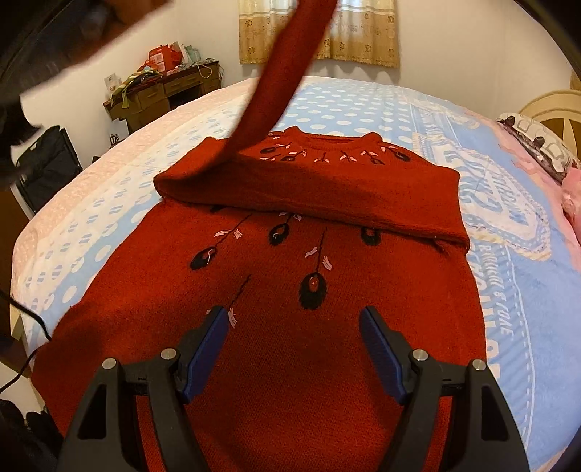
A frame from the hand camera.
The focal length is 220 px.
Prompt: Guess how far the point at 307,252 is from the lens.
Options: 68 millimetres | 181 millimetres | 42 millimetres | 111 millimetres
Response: 181 millimetres

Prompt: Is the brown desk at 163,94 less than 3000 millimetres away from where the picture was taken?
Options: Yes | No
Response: Yes

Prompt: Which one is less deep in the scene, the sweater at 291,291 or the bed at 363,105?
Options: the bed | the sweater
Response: the sweater

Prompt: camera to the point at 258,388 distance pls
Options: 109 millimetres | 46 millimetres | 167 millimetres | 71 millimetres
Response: 109 millimetres

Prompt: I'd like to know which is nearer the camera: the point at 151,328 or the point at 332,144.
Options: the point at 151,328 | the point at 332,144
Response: the point at 151,328

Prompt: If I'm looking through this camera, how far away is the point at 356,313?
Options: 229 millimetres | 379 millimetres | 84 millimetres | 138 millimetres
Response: 138 millimetres

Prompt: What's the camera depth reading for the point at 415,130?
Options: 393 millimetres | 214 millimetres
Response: 393 millimetres

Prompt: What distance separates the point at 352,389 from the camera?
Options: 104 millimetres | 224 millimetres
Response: 104 millimetres

